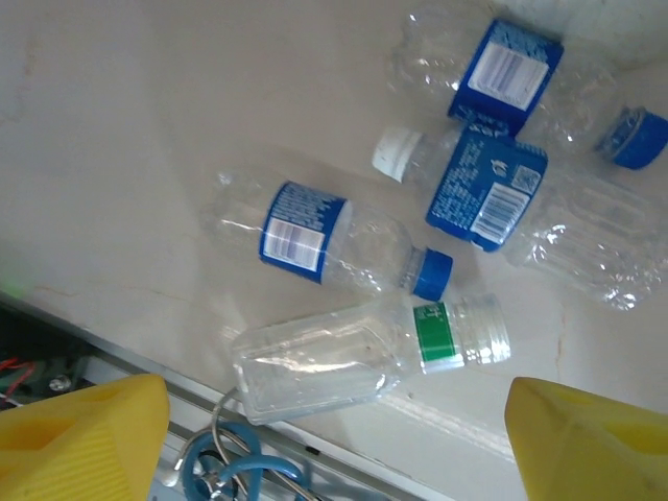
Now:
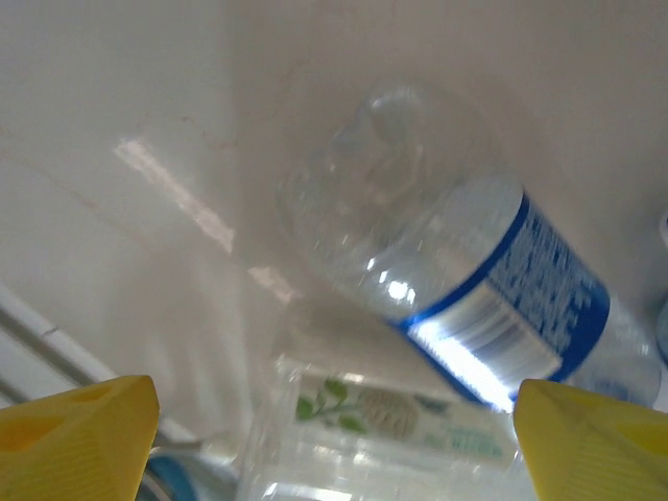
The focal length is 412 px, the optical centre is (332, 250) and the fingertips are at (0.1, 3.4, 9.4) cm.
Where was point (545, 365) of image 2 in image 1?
[317, 238]
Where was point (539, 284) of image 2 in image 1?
[297, 209]
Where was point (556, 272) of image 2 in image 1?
[306, 202]
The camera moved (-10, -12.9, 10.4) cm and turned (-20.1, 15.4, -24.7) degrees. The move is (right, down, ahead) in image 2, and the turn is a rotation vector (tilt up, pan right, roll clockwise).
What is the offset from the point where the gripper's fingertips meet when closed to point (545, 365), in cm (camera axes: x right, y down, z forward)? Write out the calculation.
In image 1: (317, 238)
Lens distortion: small
With the camera's turn undone = (317, 238) rotated by (20.1, -15.4, 24.7) degrees = (240, 53)
Disparity in y = 53 - 365 = -312 px
Pixels from centre = 53 - 250 = -197 px
Depth = (focal length · move down - pixels from centre · move ahead) / disparity = (412 · (-12.9) - (-197) · 10.4) / (-312) = (-5314.8 - (-2048.8)) / (-312) = -3266 / (-312) = 10.5 cm
Right of the camera = (x - centre x) · depth / focal length = (545 - 332) · 10.5 / 412 = 5.4 cm
Down from the camera = (y - centre y) · depth / focal length = (365 - 250) · 10.5 / 412 = 2.9 cm
From the fingertips = (right, down, depth) - fingertips = (5.4, 2.9, 10.5) - (0.1, 3.4, 9.4) = (5.3, -0.5, 1.1) cm
Would closing now pinch that exact spot? no
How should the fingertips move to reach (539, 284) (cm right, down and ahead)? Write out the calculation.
In image 1: (297, 209)
Lens distortion: small
With the camera's turn undone = (297, 209) rotated by (20.1, -15.4, 24.7) degrees = (231, 8)
Disparity in x = 231 - 539 = -308 px
Pixels from centre = 231 - 332 = -101 px
Depth = (focal length · move right - pixels from centre · move ahead) / disparity = (412 · (-10) - (-101) · 10.4) / (-308) = (-4120 - (-1050.4)) / (-308) = -3069.6 / (-308) = 10.0 cm
Right of the camera = (x - centre x) · depth / focal length = (539 - 332) · 10.0 / 412 = 5.0 cm
Down from the camera = (y - centre y) · depth / focal length = (284 - 250) · 10.0 / 412 = 0.8 cm
From the fingertips = (right, down, depth) - fingertips = (5.0, 0.8, 10.0) - (0.1, 3.4, 9.4) = (4.9, -2.6, 0.6) cm
Would closing now pinch that exact spot? no
